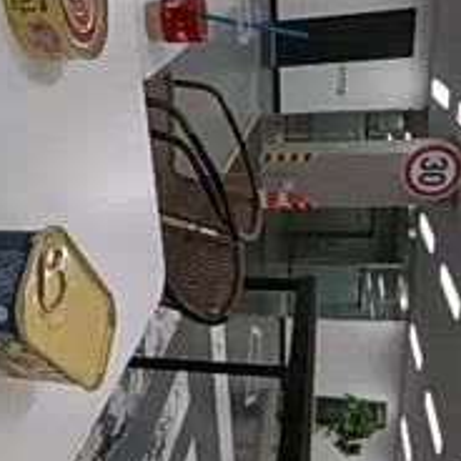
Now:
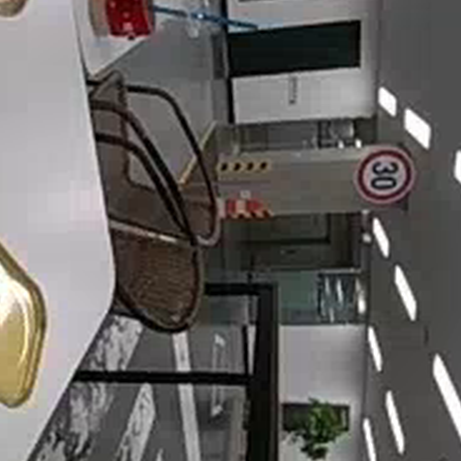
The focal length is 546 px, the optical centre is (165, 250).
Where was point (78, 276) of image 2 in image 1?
[135, 276]
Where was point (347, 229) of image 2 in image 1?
[391, 223]
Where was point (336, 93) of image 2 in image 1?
[387, 84]
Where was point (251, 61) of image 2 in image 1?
[299, 50]
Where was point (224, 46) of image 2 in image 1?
[272, 35]
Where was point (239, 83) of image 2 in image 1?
[286, 73]
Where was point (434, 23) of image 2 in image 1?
out of view
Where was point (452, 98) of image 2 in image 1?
out of view
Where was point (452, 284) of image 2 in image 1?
out of view
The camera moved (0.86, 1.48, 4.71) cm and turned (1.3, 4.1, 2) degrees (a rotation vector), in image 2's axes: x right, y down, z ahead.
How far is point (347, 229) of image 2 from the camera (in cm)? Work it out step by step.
In image 1: (391, 223)
Lens distortion: small
Without the rotation = (391, 223) rotated by (-1.3, -4.1, -2) degrees = (345, 229)
Disparity in x = 345 - 347 = -2 px, too small to triangulate
Estimated depth ≈ 918.1 cm
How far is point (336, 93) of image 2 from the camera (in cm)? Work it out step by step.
In image 1: (387, 84)
Lens distortion: small
Without the rotation = (387, 84) rotated by (-1.3, -4.1, -2) degrees = (336, 95)
Disparity in y = 95 - 93 = 2 px, too small to triangulate
Estimated depth ≈ 787.6 cm
